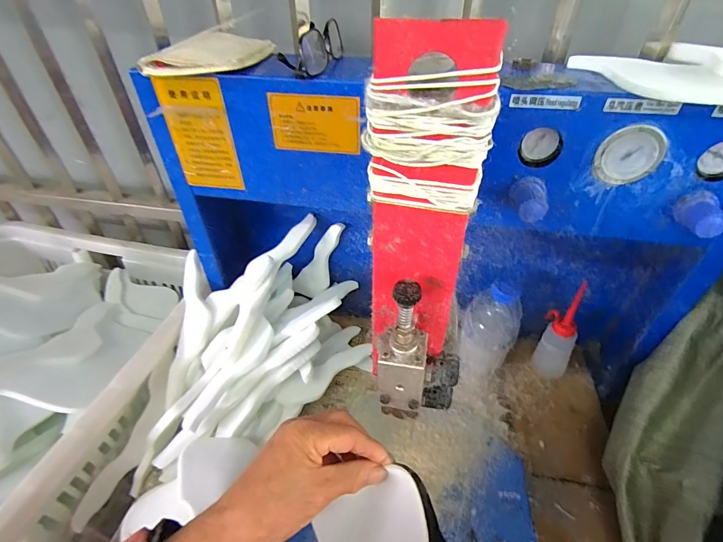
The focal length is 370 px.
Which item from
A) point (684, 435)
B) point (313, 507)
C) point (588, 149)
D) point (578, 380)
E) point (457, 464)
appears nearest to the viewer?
point (313, 507)

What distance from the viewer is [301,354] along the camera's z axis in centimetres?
52.6

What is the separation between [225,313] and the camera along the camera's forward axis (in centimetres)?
55.8

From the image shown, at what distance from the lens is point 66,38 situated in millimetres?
583

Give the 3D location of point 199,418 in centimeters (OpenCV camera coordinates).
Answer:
(-19.9, 18.1, 45.1)

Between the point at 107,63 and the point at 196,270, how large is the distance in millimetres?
328

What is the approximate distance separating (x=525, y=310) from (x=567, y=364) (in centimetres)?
11.0

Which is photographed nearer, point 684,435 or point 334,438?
point 334,438

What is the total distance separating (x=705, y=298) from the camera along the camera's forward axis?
1.481 ft

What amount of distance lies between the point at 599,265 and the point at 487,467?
13.49 inches

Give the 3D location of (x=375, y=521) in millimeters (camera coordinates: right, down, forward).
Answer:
(11, 206, 303)

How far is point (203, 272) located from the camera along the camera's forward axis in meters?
0.58

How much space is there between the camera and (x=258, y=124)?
40.9 cm

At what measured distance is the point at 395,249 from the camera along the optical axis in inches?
9.58

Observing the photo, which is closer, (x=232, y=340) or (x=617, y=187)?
(x=617, y=187)

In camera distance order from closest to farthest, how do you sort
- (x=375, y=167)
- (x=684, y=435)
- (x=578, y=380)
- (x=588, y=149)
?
(x=375, y=167), (x=588, y=149), (x=684, y=435), (x=578, y=380)

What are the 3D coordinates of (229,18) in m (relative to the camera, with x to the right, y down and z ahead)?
(-0.168, -0.319, 0.465)

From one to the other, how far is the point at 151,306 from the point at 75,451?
33.0 cm

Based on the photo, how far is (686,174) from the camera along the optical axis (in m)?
0.36

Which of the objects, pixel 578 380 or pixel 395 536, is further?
pixel 578 380

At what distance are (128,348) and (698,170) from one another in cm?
78.2

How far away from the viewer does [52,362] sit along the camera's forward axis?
0.52 meters

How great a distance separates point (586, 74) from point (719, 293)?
31.9 cm
